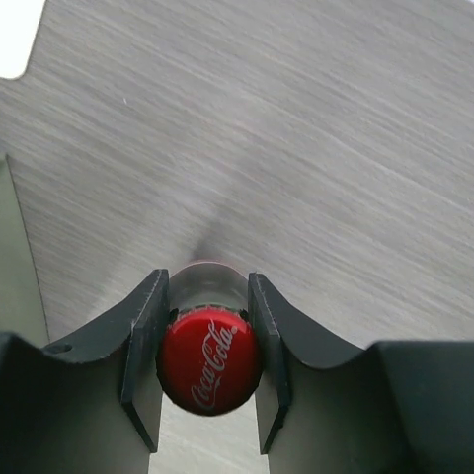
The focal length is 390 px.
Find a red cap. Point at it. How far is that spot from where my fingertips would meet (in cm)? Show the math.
Where the fingertips would meet: pixel (210, 283), depth ~ 14.9 cm
Red cap: pixel (208, 360), depth ~ 9.9 cm
Ahead = object depth - fingertip depth = 9.9 - 14.9 = -5.0 cm
Right of the fingertips ~ 0.1 cm
Down from the fingertips ~ 1.4 cm
Total distance = sqrt(ahead**2 + right**2 + down**2) = sqrt((-5.0)**2 + 0.1**2 + 1.4**2) = 5.2 cm
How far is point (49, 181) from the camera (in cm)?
33.9
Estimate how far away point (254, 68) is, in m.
0.363
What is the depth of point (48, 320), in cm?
32.7
